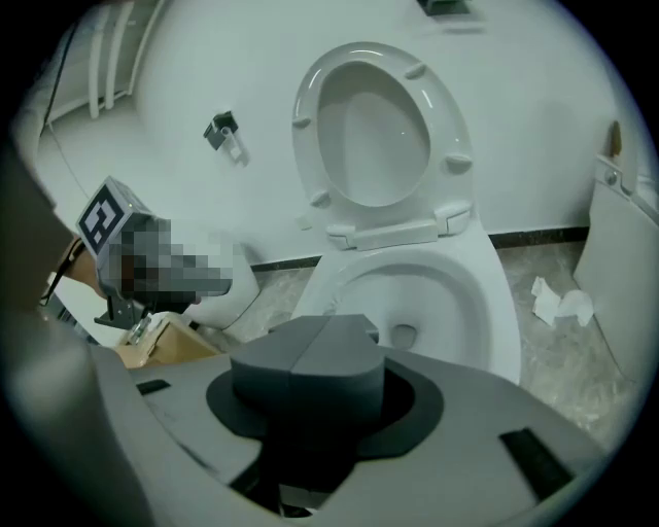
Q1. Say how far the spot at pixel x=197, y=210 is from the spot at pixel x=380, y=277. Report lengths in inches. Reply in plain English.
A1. A string stretched from the spot at pixel x=197, y=210 to the spot at pixel x=380, y=277 would measure 68.0 in.

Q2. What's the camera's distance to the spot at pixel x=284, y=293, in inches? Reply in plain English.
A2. The spot at pixel x=284, y=293 lies at roughly 41.0 in from the camera.

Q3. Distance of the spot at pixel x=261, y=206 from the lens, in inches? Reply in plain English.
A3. The depth of the spot at pixel x=261, y=206 is 36.2 in.

